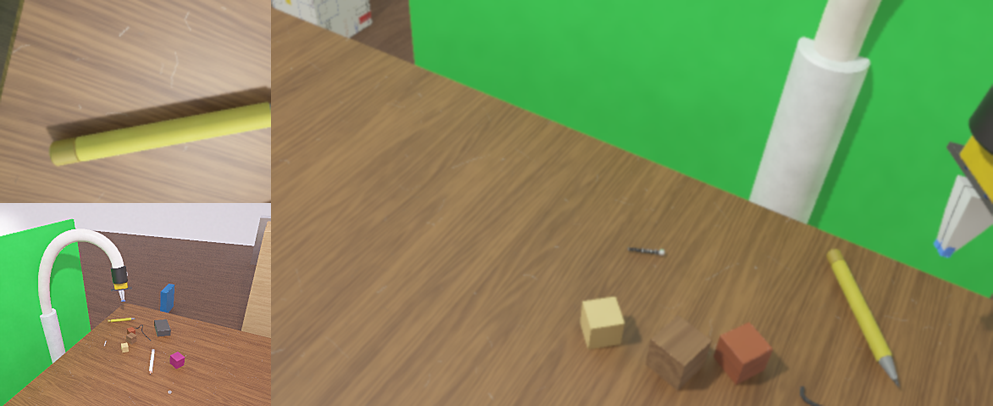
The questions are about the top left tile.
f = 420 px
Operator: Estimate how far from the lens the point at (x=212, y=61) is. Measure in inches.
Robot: Maybe 7.8 inches.
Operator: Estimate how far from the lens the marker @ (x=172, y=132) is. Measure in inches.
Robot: Maybe 8.3 inches.
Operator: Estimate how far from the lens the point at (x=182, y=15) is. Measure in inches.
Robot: Maybe 7.3 inches.
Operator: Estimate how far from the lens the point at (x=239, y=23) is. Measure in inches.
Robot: Maybe 7.3 inches.
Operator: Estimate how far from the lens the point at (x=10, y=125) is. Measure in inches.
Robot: Maybe 9.0 inches.
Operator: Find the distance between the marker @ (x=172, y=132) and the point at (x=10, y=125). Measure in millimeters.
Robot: approx 82 millimeters
